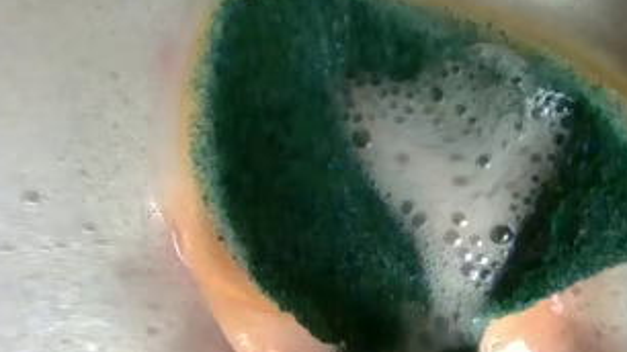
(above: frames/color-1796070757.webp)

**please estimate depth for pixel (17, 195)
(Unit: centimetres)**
11 cm

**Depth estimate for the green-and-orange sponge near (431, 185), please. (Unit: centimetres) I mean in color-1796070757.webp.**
9 cm

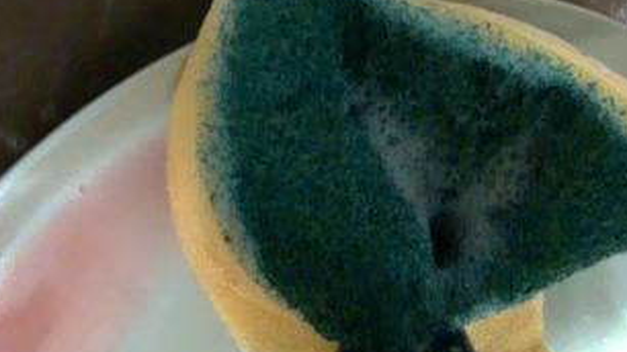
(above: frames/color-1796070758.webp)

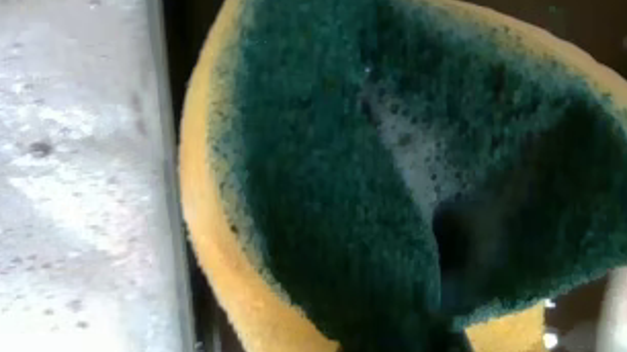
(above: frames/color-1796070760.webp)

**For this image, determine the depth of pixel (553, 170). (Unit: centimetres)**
9 cm

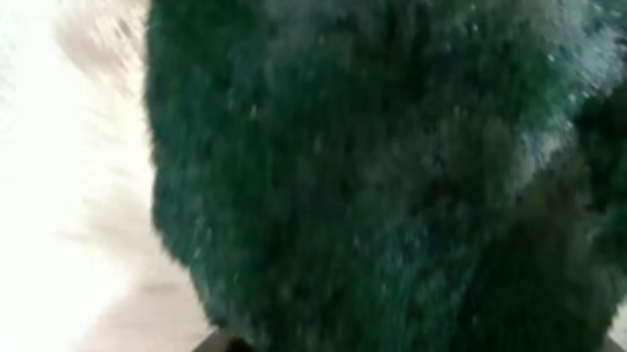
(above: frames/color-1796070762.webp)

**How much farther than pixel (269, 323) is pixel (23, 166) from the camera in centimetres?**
2 cm

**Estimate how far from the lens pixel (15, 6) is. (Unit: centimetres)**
10 cm

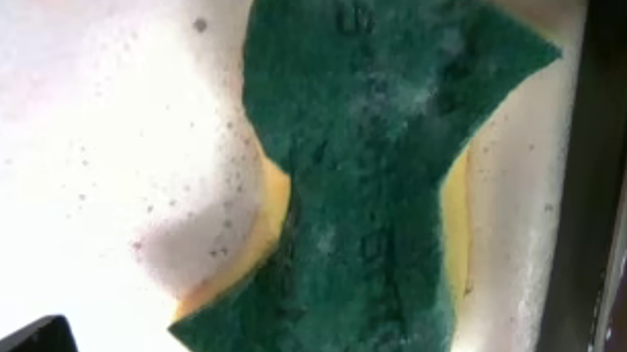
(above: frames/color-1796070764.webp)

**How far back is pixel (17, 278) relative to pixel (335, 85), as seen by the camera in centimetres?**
4 cm

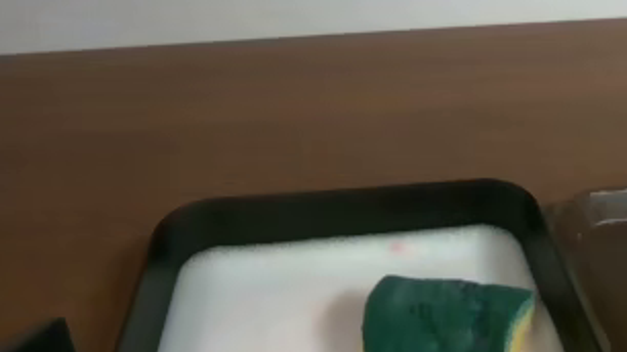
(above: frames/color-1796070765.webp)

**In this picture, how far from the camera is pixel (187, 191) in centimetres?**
45 cm

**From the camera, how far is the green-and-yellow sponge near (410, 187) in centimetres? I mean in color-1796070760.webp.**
9 cm

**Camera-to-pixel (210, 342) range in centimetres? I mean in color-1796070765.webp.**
32 cm

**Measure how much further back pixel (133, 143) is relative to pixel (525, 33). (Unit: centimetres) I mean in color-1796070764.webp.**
4 cm

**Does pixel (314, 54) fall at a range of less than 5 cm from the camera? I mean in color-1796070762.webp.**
no

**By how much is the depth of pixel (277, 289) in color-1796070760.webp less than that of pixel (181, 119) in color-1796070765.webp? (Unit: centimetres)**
44 cm

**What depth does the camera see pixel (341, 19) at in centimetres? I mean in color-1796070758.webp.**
9 cm

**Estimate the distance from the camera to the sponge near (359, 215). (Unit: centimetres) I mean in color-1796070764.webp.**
17 cm

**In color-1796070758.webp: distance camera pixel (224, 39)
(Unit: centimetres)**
9 cm

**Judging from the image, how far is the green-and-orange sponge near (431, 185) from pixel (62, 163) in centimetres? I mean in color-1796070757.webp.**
6 cm

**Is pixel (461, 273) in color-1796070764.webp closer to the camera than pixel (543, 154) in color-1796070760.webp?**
no

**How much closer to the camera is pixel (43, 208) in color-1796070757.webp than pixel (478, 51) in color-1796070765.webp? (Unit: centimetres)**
47 cm

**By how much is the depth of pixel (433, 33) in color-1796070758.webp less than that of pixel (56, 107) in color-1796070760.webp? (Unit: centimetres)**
6 cm

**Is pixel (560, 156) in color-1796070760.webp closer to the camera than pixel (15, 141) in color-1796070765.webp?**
yes

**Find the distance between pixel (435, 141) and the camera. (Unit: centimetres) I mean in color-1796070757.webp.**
9 cm

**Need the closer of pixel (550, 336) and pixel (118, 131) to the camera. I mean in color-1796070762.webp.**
pixel (550, 336)

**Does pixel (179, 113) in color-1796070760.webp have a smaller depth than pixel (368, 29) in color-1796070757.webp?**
no

